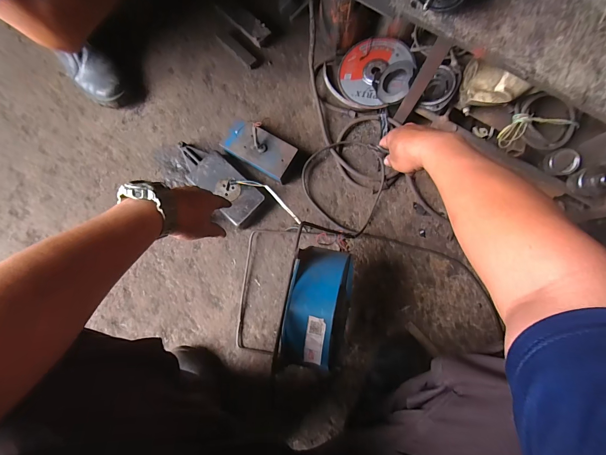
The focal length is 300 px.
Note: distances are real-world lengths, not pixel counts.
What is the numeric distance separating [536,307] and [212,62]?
0.815m

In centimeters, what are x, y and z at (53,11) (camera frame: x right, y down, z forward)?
(-33.1, -28.7, 39.6)

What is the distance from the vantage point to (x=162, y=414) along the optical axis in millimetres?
331

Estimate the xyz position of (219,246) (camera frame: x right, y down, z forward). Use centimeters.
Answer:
(-19.3, 4.3, 68.6)

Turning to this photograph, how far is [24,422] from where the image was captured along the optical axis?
0.234m

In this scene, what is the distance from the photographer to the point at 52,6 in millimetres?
391

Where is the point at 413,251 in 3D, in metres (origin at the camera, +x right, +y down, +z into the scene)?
(0.251, 0.054, 0.677)

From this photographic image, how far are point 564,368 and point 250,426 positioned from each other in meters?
0.542

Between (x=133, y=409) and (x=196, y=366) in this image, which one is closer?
(x=133, y=409)

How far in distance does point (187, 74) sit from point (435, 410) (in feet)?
2.733

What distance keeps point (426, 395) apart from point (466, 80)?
564mm

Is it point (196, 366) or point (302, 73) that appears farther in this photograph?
point (302, 73)

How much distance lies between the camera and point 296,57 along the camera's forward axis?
74.5 cm

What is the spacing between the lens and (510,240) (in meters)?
0.262

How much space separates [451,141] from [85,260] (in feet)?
1.406

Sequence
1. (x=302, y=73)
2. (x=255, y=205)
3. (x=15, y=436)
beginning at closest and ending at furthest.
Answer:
1. (x=15, y=436)
2. (x=255, y=205)
3. (x=302, y=73)

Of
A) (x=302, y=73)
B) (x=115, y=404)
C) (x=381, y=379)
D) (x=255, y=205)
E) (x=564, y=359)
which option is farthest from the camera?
(x=302, y=73)

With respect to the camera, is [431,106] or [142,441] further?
[431,106]

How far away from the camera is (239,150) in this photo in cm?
66.7

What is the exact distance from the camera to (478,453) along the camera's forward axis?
0.245 m

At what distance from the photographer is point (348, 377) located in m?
0.642

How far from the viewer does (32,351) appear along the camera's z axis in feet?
0.762

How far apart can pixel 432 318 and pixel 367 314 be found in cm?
14.1
